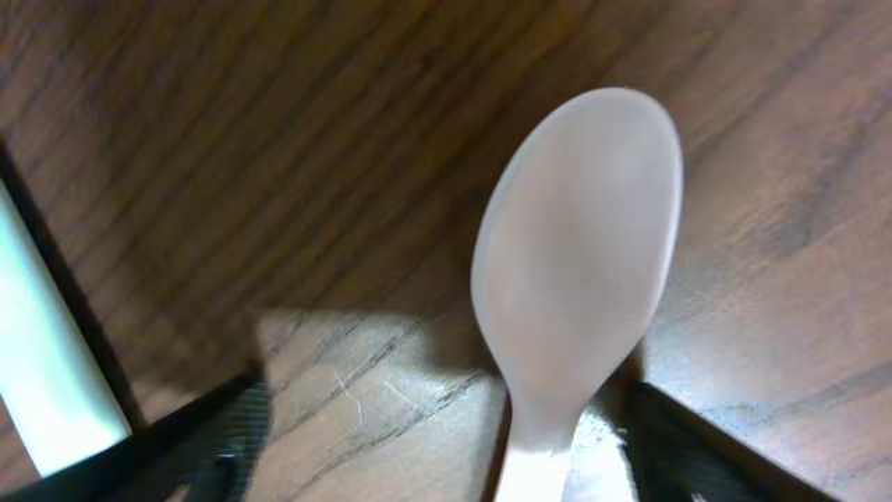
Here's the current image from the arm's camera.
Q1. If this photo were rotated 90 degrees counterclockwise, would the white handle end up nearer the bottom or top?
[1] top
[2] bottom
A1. 2

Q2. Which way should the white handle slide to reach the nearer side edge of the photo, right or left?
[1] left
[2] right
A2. 1

